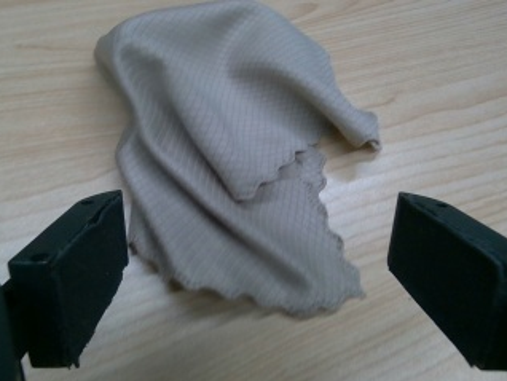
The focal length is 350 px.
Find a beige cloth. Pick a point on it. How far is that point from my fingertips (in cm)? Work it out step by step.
Where the fingertips would meet: at (254, 214), depth ≈ 11.4 cm
Beige cloth: at (224, 75), depth ≈ 17.1 cm
Forward = object depth - fingertip depth = 17.1 - 11.4 = 5.7 cm
Right of the fingertips ≈ -1.0 cm
Down from the fingertips ≈ -6.5 cm
Total distance = √(forward² + right² + down²) = √(5.7² + (-1.0)² + (-6.5)²) = 8.7 cm
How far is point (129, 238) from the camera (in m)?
0.138
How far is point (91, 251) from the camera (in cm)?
7.7
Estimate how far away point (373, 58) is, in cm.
21.5
